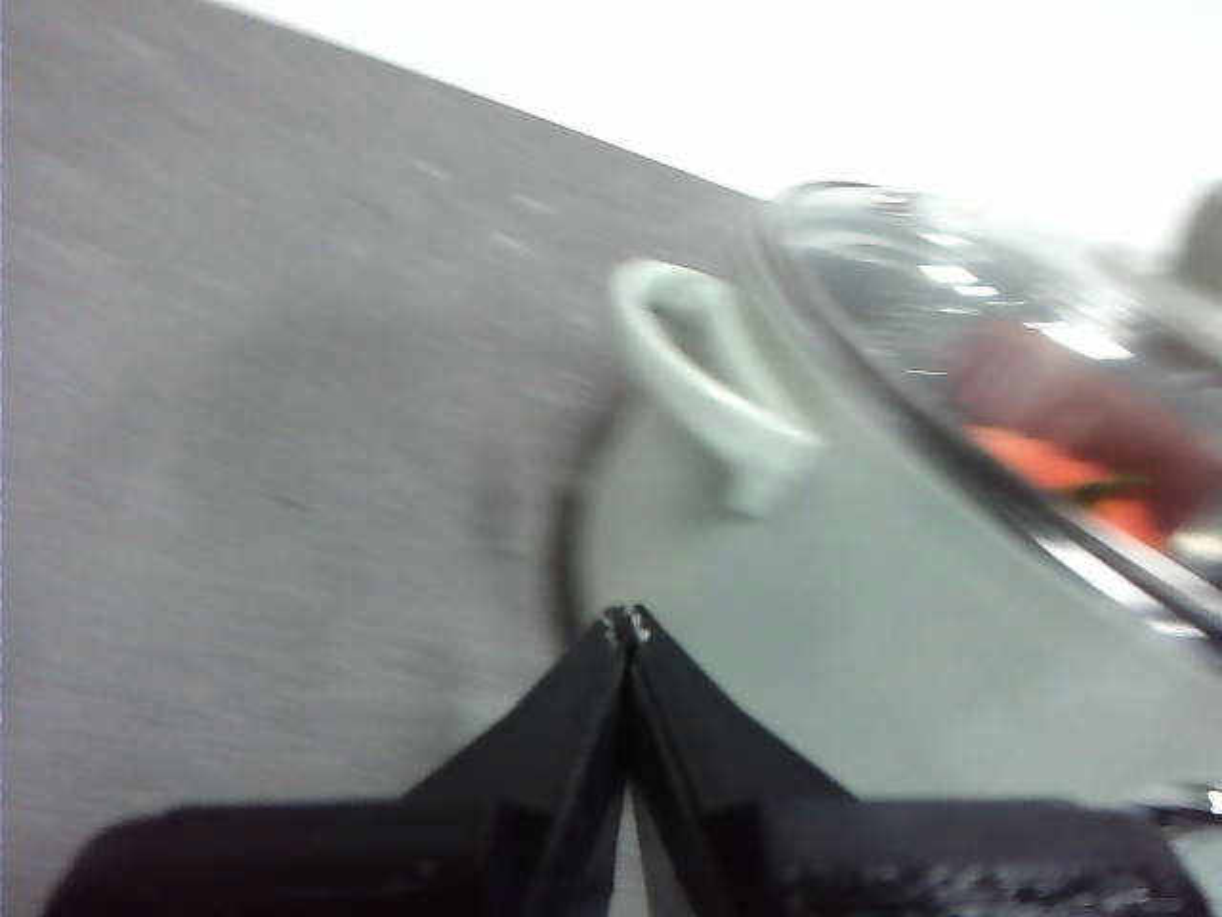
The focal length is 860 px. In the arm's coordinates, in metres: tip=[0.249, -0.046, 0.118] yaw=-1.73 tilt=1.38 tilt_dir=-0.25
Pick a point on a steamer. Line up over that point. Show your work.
Steamer: at (917, 633)
Going straight down, the gripper lands: below the picture
Gap right in the picture ≈ 0.068 m
Gap up in the picture ≈ 0.034 m
Picture right, in the arm's axes = (cos(yaw), sin(yaw)) = (cos(-1.73), sin(-1.73)) = (-0.159, -0.987)
Picture up, in the arm's axes = (-sin(yaw), cos(yaw)) = (0.987, -0.159)
Move = gap right × picture right + gap up × picture up = 0.068 × (-0.159, -0.987) + 0.034 × (0.987, -0.159) = (0.023, -0.073) m
Target = tip + move = (0.249, -0.046) + (0.023, -0.073) = (0.272, -0.119) m
Distance to move = √(0.023² + (-0.073)²) = 0.077 m
Lined up already (within 0.02 m)? 0.077 ≥ 0.02, so no
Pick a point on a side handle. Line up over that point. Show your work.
Side handle: at (697, 373)
Going straight down, the gripper lands: below the picture
Gap right in the picture ≈ 0.011 m
Gap up in the picture ≈ 0.071 m
Picture right, in the arm's axes = (cos(yaw), sin(yaw)) = (cos(-1.73), sin(-1.73)) = (-0.159, -0.987)
Picture up, in the arm's axes = (-sin(yaw), cos(yaw)) = (0.987, -0.159)
Move = gap right × picture right + gap up × picture up = 0.011 × (-0.159, -0.987) + 0.071 × (0.987, -0.159) = (0.068, -0.022) m
Target = tip + move = (0.249, -0.046) + (0.068, -0.022) = (0.317, -0.068) m
Distance to move = √(0.068² + (-0.022)²) = 0.071 m
Lined up already (within 0.02 m)? 0.071 ≥ 0.02, so no
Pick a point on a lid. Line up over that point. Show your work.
Lid: at (955, 308)
Going straight down, the gripper lands: below the picture
Gap right in the picture ≈ 0.139 m
Gap up in the picture ≈ 0.227 m
Picture right, in the arm's axes = (cos(yaw), sin(yaw)) = (cos(-1.73), sin(-1.73)) = (-0.159, -0.987)
Picture up, in the arm's axes = (-sin(yaw), cos(yaw)) = (0.987, -0.159)
Move = gap right × picture right + gap up × picture up = 0.139 × (-0.159, -0.987) + 0.227 × (0.987, -0.159) = (0.202, -0.173) m
Target = tip + move = (0.249, -0.046) + (0.202, -0.173) = (0.451, -0.219) m
Distance to move = √(0.202² + (-0.173)²) = 0.266 m
Lined up already (within 0.02 m)? 0.266 ≥ 0.02, so no
